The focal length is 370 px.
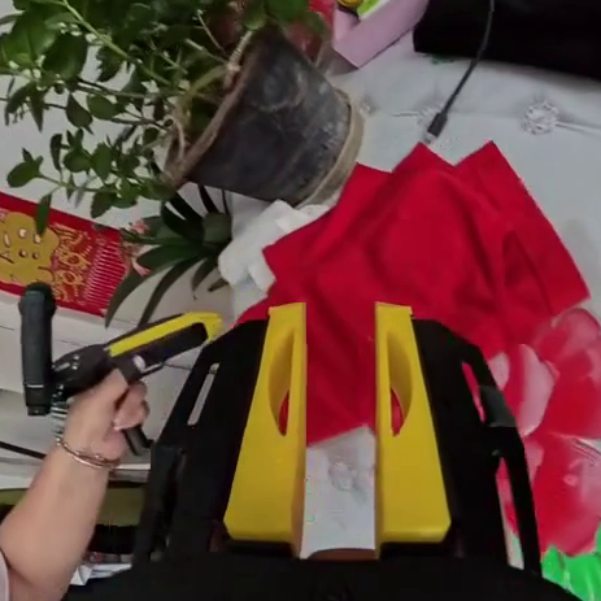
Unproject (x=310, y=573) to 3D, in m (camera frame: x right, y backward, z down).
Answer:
(0.001, -0.046, 0.041)

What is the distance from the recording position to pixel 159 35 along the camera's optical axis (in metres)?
0.28

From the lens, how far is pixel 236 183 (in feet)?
1.21

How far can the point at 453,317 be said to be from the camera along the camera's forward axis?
0.24m

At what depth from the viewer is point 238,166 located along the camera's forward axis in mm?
345

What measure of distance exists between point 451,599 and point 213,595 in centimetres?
3.5

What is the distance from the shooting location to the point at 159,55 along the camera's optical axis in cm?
29.6

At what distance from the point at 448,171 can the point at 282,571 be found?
309 millimetres

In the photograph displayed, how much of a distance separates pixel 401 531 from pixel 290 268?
13.36 inches

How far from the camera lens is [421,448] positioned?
0.07 m

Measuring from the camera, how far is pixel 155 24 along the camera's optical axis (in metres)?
0.27

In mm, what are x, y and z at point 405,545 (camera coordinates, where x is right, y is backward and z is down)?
(19, -55, 44)

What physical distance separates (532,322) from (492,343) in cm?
3.0

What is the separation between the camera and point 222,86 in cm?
27.7

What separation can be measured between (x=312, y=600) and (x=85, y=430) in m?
0.31

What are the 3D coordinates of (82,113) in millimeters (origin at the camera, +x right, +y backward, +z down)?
(-217, -302, -186)

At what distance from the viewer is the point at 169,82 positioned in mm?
312
